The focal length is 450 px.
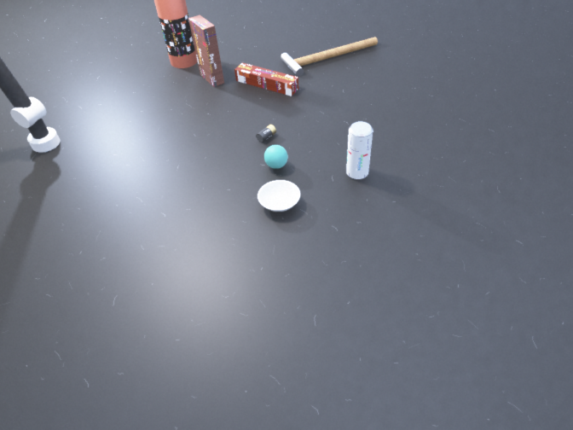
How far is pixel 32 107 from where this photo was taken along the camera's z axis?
1133 mm

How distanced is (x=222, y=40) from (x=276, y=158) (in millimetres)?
725

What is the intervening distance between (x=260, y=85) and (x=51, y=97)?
62.3 cm

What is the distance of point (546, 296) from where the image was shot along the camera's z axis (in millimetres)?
829

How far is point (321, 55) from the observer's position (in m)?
1.443

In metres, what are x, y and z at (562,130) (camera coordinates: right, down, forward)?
(0.727, -0.223, 1.161)

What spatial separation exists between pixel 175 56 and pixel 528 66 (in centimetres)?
110.6

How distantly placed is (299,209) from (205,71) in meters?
0.617

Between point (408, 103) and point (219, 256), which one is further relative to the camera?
point (408, 103)

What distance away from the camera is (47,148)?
1.194 m

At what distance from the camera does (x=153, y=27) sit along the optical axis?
1676 mm

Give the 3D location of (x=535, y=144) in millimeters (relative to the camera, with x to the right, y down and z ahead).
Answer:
(634, -179, 1127)

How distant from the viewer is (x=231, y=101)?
132.6cm

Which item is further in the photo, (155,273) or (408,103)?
(408,103)

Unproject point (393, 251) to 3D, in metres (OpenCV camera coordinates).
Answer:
(0.220, 0.075, 0.921)

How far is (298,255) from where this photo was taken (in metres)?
0.927

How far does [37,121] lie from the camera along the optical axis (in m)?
1.156

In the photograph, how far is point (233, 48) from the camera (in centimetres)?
154.4

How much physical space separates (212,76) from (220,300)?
0.761 m

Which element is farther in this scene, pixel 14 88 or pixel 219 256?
pixel 14 88

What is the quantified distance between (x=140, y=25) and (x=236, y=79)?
0.566 meters

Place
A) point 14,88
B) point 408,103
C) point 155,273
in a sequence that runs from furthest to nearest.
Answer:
point 408,103 → point 14,88 → point 155,273

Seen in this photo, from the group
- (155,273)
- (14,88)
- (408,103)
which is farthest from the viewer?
(408,103)
